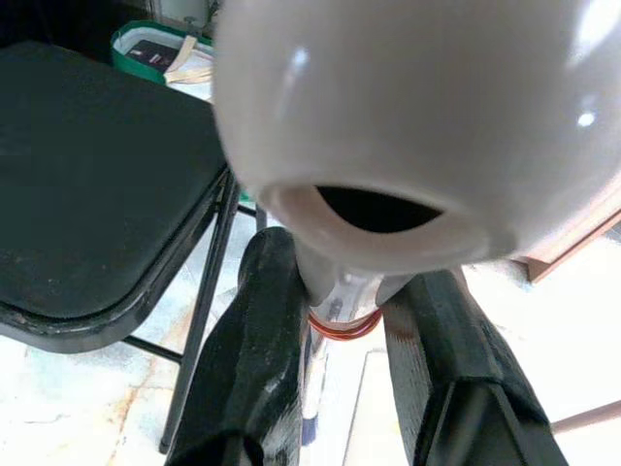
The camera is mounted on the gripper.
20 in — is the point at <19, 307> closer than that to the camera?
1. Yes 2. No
1
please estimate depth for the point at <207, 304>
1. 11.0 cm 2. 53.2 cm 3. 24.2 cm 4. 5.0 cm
2
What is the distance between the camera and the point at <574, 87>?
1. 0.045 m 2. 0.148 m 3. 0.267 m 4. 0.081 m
1
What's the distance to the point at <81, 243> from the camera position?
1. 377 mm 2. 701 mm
1
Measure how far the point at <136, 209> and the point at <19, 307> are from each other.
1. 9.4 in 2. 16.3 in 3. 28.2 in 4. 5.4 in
4
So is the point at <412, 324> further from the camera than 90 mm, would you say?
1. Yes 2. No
2
